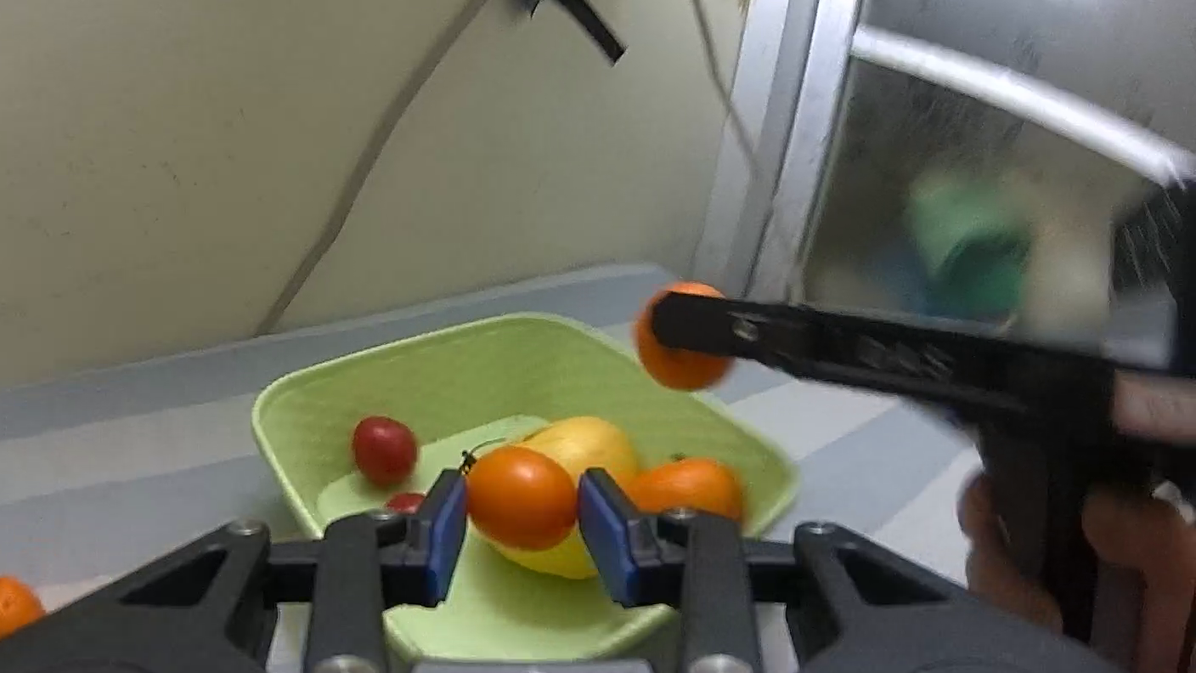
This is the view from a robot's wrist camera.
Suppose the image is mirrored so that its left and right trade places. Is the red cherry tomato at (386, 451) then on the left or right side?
right

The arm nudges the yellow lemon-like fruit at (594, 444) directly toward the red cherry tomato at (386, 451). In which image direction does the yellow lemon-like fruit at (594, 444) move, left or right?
left

